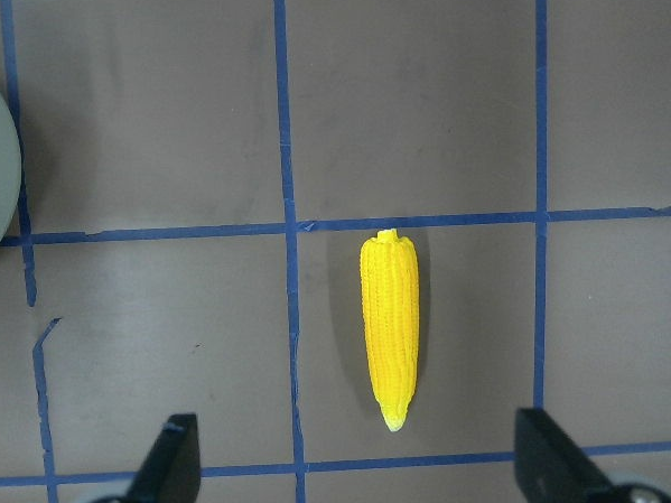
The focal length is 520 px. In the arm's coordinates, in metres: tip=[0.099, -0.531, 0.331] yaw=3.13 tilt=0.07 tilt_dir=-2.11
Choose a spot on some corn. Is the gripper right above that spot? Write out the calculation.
Corn: pixel (388, 257)
Where the gripper would land: (319, 281)
Offset right in the image: about 0.058 m
Offset up in the image: about 0.025 m
Image right, in the arm's axes = (cos(yaw), sin(yaw)) = (cos(3.13), sin(3.13)) = (-1.000, 0.012)
Image up, in the arm's axes = (-sin(yaw), cos(yaw)) = (-0.012, -1.000)
Move = offset right * image right + offset up * image up = 0.058 * (-1.000, 0.012) + 0.025 * (-0.012, -1.000) = (-0.058, -0.024) m
Target = tip + move = (0.099, -0.531) + (-0.058, -0.024) = (0.041, -0.555) m
Length of the move = sqrt((-0.058)^2 + (-0.024)^2) = 0.063 m
Lined up (within 0.02 m)? 0.063 >= 0.02, so no
